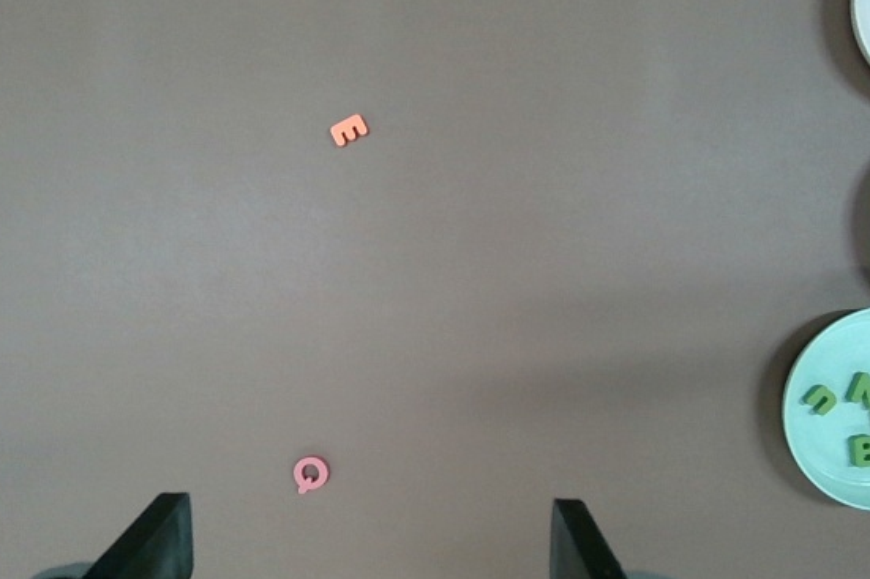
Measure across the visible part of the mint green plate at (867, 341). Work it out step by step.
Actual size ≈ 18.1 cm
Opposite edges: (847, 316), (847, 504)
Size in pixels = 504 - 316 = 188 px
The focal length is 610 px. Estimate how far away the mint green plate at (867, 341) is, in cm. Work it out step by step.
Distance = focal length · actual size / size in pixels = 610 · 18.1 / 188 = 58.7 cm
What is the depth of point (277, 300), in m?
0.594
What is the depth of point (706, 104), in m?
0.586
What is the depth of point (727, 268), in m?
0.594
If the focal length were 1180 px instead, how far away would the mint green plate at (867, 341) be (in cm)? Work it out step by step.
Distance = focal length · actual size / size in pixels = 1180 · 18.1 / 188 = 113.6 cm
